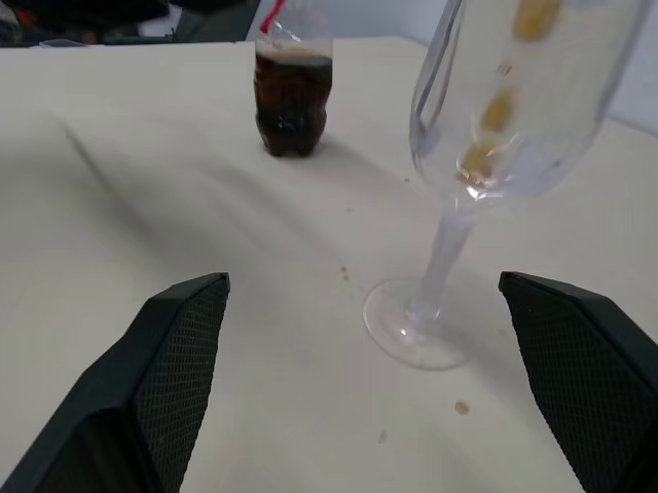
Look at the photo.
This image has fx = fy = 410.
The z-distance from the camera to the spot at pixel x=361, y=309 is 23.7 cm.
Along the camera's viewing axis, the dark brown drink seen at x=293, y=98 is 33.9 cm out.
Weighing the spot at pixel x=306, y=117 against the spot at pixel x=565, y=377 for camera distance, the nearer is the spot at pixel x=565, y=377.
The camera sees the spot at pixel x=579, y=452 at a depth of 7.2 cm.
